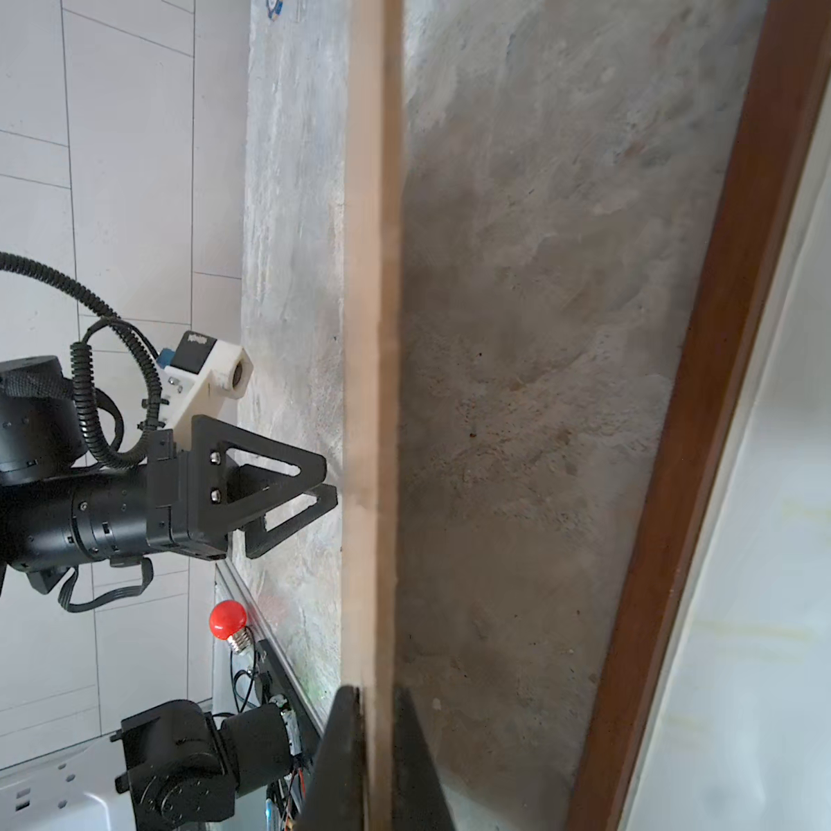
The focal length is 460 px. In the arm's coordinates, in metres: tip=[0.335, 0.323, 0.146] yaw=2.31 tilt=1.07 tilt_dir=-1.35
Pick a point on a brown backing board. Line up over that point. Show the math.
Brown backing board: at (804, 24)
Where the gripper would land: (677, 599)
Offset right in the image ≈ 0.032 m
Offset up in the image ≈ 0.156 m
Image right, in the arm's axes = (cos(yaw), sin(yaw)) = (cos(2.31), sin(2.31)) = (-0.674, 0.739)
Image up, in the arm's axes = (-sin(yaw), cos(yaw)) = (-0.739, -0.674)
Move = offset right × image right + offset up × image up = 0.032 × (-0.674, 0.739) + 0.156 × (-0.739, -0.674) = (-0.137, -0.081) m
Goal = tip + move = (0.335, 0.323) + (-0.137, -0.081) = (0.198, 0.242) m
Distance to move = √((-0.137)² + (-0.081)²) = 0.159 m
Lined up before moving (within 0.02 m)? 0.159 ≥ 0.02, so no
